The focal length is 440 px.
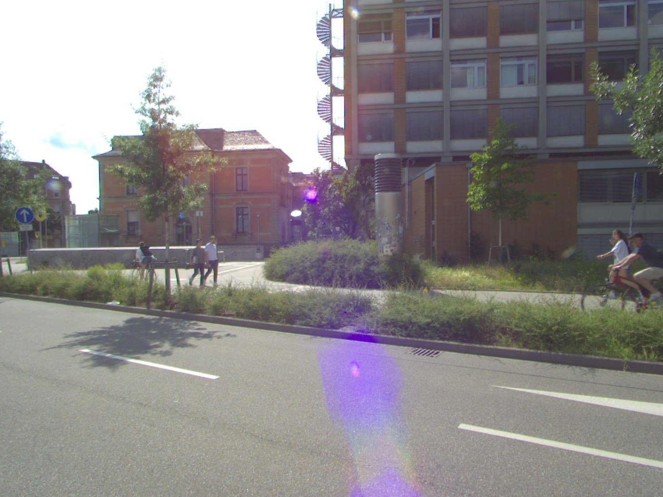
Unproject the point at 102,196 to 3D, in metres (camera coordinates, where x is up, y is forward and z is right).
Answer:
(5.49, 48.38, -25.11)

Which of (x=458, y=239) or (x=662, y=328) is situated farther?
(x=458, y=239)

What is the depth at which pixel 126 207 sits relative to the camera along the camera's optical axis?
158 feet

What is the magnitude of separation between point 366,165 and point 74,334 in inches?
953

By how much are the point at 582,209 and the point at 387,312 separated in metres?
16.3

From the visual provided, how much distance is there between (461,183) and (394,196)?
25.3 feet

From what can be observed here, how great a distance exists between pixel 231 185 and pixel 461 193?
31.0 metres

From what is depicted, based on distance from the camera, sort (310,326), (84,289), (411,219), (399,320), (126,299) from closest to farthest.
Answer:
(399,320)
(310,326)
(126,299)
(84,289)
(411,219)

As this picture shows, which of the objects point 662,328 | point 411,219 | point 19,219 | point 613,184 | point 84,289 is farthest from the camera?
point 411,219

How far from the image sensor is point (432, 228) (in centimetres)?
2384

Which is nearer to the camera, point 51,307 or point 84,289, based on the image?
point 51,307

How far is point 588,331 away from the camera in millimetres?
6393

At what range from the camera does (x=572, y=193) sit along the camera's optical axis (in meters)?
20.5

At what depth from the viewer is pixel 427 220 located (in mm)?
23935

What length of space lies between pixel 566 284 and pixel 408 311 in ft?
21.9

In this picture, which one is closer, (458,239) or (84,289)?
(84,289)

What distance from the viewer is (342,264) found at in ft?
50.0

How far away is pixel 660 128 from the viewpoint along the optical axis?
5671 mm

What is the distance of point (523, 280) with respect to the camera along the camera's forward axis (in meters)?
13.8

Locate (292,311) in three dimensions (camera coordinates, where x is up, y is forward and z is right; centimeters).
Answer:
(-122, 896, -80)

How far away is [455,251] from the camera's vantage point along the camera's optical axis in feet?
69.9

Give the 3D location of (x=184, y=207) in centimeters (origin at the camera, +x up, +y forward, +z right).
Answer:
(107, 1216, -405)

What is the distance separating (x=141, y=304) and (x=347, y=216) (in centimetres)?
1855
